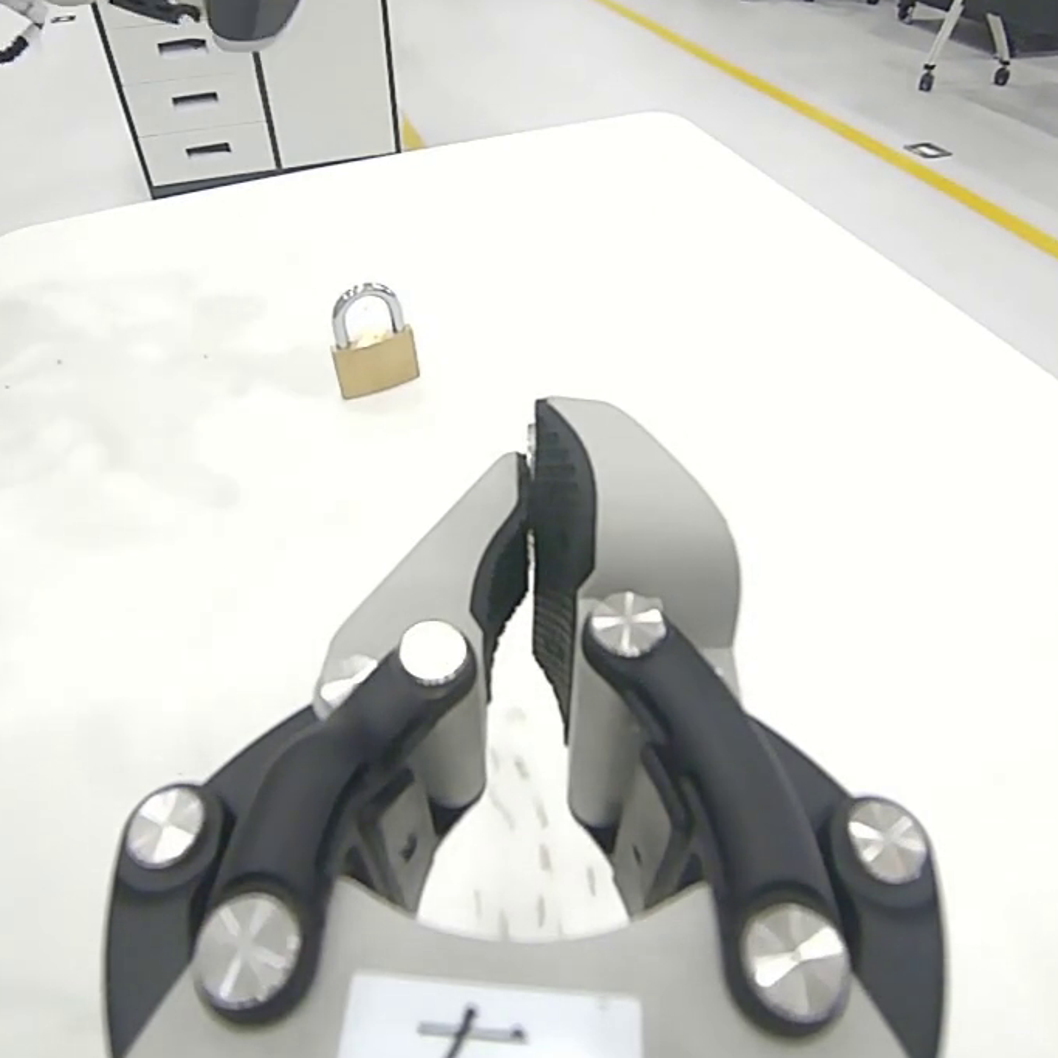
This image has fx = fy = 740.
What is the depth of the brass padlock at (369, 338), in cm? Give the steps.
Actual size ≈ 4.3 cm
Opposite edges: (334, 345), (413, 331)
Apparent size = √((413 − 334)² + (345 − 331)²) = 80 px
Depth = focal length × actual size / apparent size = 740 × 4.3 / 80 = 39.8 cm
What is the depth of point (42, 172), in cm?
226.3
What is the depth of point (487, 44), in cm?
330.3
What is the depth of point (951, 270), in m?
1.874
